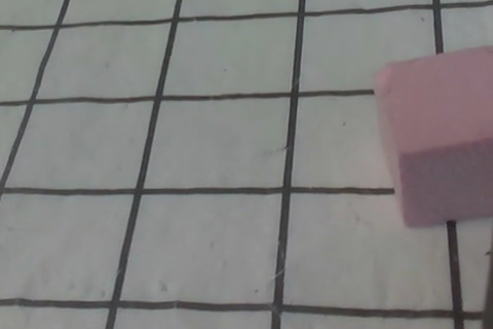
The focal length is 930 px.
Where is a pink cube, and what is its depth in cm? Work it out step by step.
Position in the image: (455, 125)
Endpoints: (441, 54), (472, 218)
Size in pixels = √((472 − 441)² + (218 − 54)²) = 167 px
True size ≈ 4.7 cm
Depth = focal length × true size / size in pixels = 930 × 4.7 / 167 = 26.2 cm
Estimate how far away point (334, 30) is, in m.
0.334
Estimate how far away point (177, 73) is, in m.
0.335
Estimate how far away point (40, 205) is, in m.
0.306
